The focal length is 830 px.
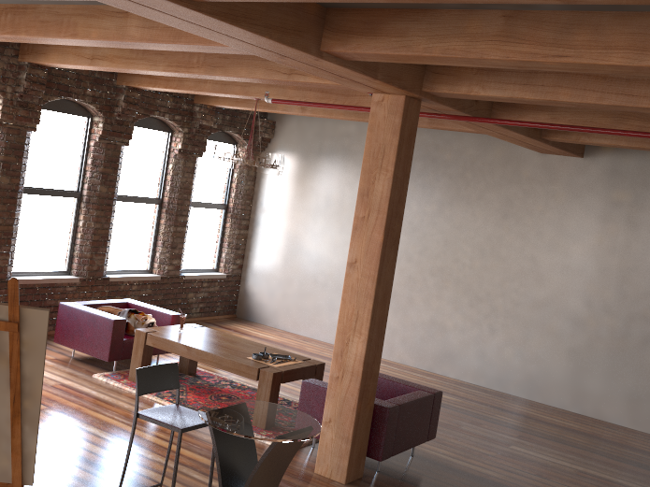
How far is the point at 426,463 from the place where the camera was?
7478 mm

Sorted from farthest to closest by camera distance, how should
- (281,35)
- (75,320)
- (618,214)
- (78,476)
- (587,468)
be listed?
(618,214)
(75,320)
(587,468)
(78,476)
(281,35)

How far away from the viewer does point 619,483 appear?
7814 millimetres

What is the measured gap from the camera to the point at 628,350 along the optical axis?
1001 cm

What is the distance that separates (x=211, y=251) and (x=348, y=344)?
20.6ft

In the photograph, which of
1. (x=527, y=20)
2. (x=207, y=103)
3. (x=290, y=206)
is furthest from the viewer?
(x=290, y=206)

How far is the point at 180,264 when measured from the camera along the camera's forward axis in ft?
38.5

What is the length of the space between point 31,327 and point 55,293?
21.1ft

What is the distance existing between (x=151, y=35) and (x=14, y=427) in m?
3.01

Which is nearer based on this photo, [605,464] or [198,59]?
[198,59]

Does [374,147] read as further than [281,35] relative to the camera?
Yes

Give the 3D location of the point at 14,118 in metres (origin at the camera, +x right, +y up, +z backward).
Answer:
(-3.42, 1.38, -8.93)

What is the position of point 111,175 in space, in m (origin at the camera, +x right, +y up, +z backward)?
(-2.70, 0.86, -10.34)

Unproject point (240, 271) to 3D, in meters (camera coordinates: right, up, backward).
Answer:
(-1.32, -0.44, -12.98)

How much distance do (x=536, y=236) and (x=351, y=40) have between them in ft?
20.6

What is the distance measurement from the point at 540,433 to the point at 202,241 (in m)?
5.63

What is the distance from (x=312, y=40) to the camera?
196 inches

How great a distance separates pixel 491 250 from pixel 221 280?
4.14 meters

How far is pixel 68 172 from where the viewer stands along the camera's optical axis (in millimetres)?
9991

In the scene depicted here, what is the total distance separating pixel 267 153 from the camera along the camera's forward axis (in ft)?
29.2

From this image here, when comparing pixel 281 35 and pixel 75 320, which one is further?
pixel 75 320

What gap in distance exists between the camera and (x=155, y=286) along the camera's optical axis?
11388mm

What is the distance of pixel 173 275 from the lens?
11671 mm
